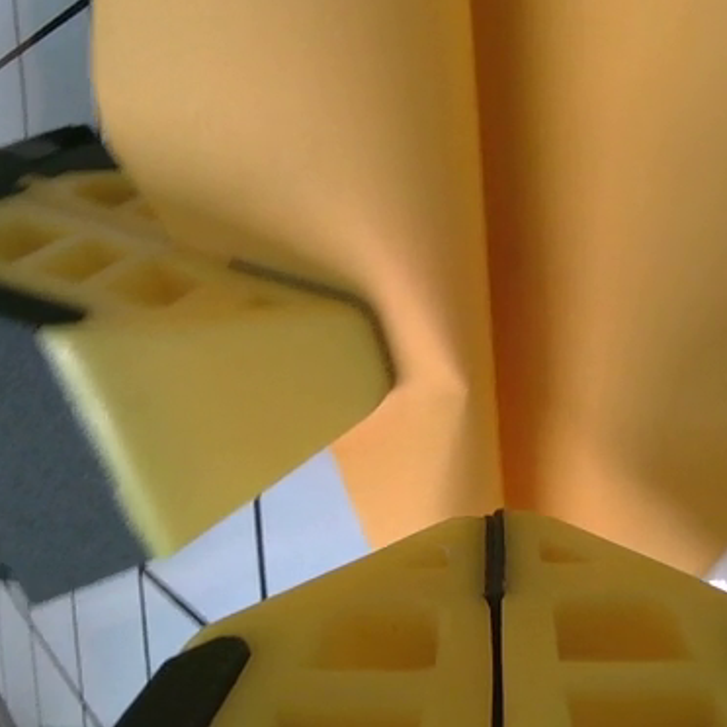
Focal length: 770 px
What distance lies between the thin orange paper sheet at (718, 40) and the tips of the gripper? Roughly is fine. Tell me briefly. About 3 in from the thin orange paper sheet at (718, 40).
